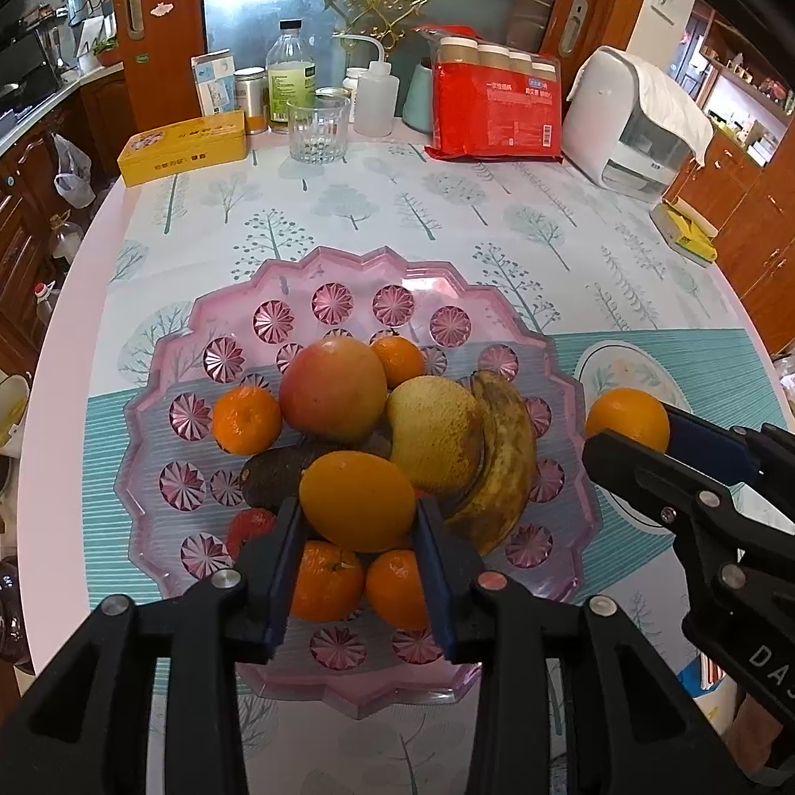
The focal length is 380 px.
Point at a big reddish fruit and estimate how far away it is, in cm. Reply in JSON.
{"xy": [334, 392], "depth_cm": 20.2}
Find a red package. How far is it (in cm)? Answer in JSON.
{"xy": [496, 110], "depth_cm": 38.3}
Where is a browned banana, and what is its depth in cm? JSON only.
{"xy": [506, 465], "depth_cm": 19.8}
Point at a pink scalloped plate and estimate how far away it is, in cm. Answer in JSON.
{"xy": [380, 257], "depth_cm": 24.4}
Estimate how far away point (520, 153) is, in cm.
45.1
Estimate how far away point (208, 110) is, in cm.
41.7
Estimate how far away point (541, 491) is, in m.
0.208
